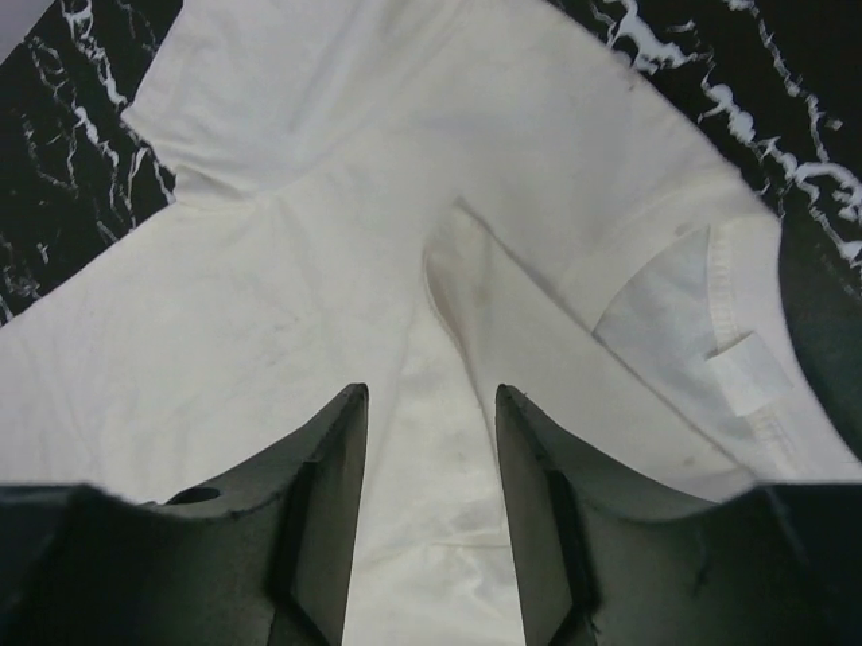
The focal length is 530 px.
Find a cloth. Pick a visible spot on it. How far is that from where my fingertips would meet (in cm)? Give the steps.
Where the fingertips would meet: pixel (430, 397), depth: about 14.9 cm
Cloth: pixel (426, 187), depth: about 28.4 cm
Forward = object depth - fingertip depth = 28.4 - 14.9 = 13.5 cm
Right of the fingertips: about -0.4 cm
Down from the fingertips: about -9.5 cm
Straight-line distance = sqrt(forward^2 + right^2 + down^2) = sqrt(13.5^2 + (-0.4)^2 + (-9.5)^2) = 16.5 cm
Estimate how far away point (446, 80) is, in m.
0.274
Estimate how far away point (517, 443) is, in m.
0.117
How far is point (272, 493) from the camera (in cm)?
7.6
